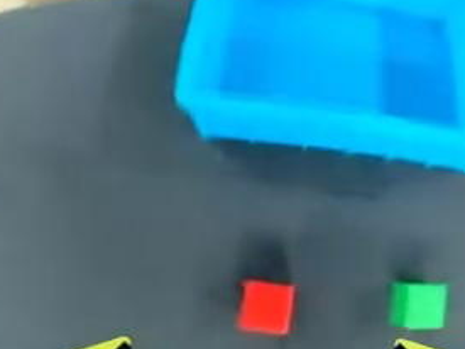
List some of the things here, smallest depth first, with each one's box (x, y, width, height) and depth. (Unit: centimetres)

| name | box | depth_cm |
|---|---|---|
| red cube | [237, 280, 57, 55] | 21.5 |
| green cube | [391, 281, 57, 49] | 21.7 |

